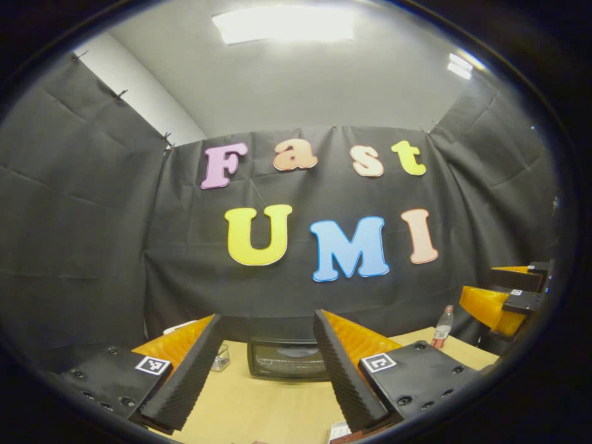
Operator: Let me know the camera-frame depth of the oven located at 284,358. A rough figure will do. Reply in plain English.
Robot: Approximately 18 inches.
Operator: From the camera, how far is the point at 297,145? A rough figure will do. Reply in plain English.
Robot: Maybe 47 inches.
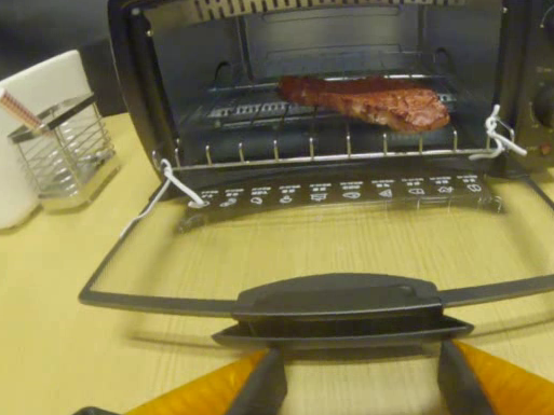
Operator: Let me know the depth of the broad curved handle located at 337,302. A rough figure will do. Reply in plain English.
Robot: Approximately 6 inches.
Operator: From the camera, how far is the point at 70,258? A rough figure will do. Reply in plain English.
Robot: Maybe 11 inches.
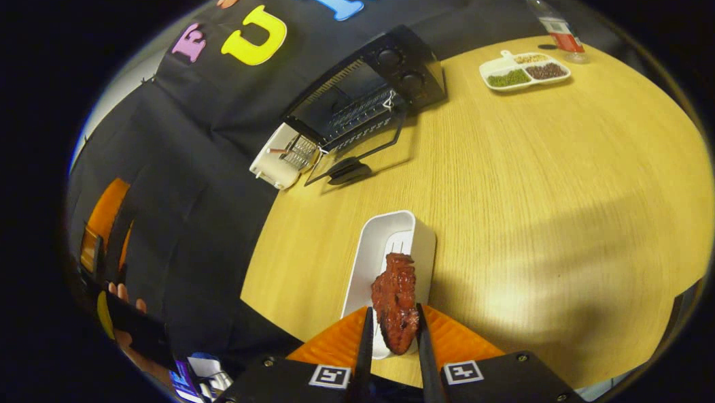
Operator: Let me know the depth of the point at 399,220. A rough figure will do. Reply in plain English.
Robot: Approximately 9 inches.
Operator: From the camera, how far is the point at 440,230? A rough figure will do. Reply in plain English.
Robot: Maybe 9 inches.
